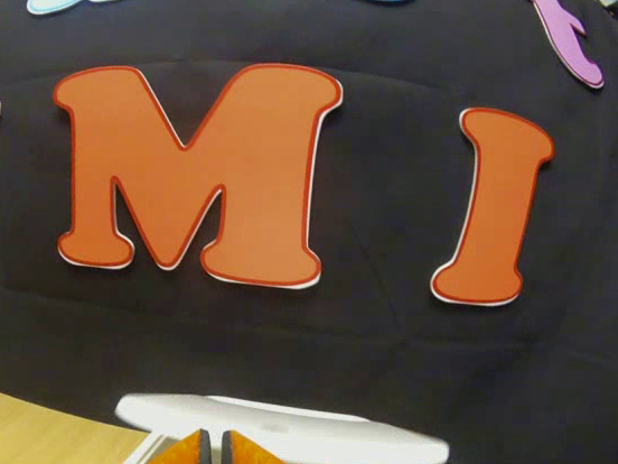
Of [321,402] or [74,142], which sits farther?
[321,402]

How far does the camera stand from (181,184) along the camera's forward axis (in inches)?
16.06

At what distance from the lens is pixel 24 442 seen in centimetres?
36.3

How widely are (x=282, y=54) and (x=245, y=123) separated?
0.115m

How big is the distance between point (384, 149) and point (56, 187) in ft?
1.407

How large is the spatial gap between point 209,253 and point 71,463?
447 millimetres

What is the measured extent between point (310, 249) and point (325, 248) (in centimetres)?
1.8

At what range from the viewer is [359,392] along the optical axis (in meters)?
0.499

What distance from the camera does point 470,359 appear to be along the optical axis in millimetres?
505

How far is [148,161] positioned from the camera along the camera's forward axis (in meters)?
0.398

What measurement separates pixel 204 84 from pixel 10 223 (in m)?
0.361

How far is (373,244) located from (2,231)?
1.756 feet

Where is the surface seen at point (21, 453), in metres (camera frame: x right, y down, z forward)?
(-0.447, 0.408, 0.333)

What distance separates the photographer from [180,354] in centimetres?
45.8

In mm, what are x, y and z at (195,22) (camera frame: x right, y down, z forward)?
(-117, -310, 372)

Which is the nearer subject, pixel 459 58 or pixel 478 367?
pixel 459 58

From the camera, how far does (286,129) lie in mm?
409

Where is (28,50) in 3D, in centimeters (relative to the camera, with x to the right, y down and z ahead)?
(-36.9, -33.1, 34.2)

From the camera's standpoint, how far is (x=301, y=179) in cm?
42.3

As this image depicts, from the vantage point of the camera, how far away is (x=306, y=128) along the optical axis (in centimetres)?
41.2
